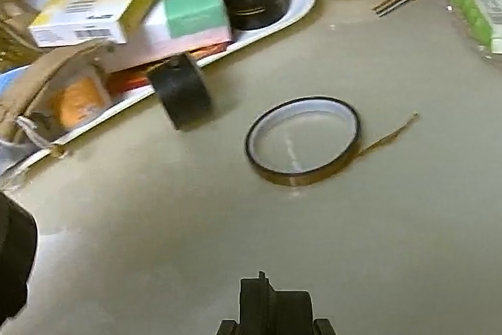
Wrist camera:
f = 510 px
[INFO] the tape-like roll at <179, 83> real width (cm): 3.9
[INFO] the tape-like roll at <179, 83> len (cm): 5.6
